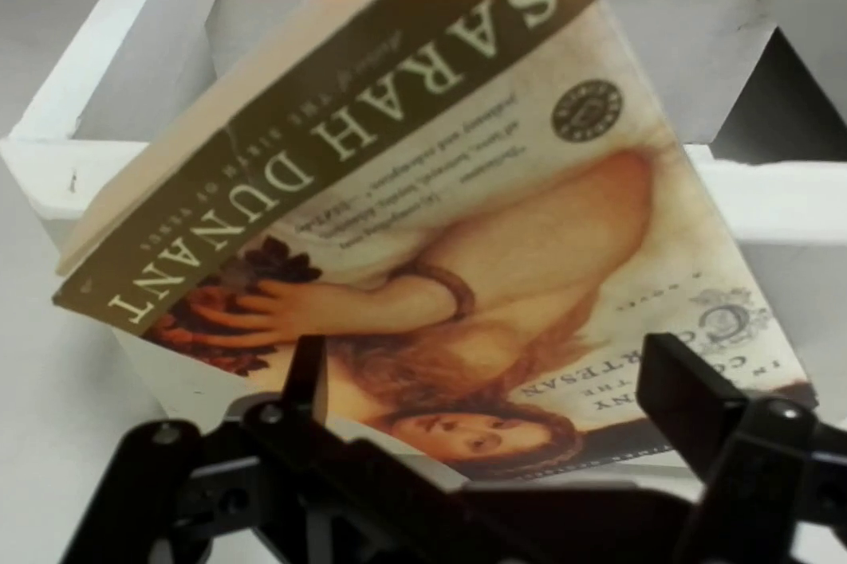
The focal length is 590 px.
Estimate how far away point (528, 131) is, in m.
0.110
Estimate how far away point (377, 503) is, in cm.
8.4
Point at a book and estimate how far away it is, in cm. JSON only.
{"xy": [421, 196], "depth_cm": 12.3}
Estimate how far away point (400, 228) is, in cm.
13.1
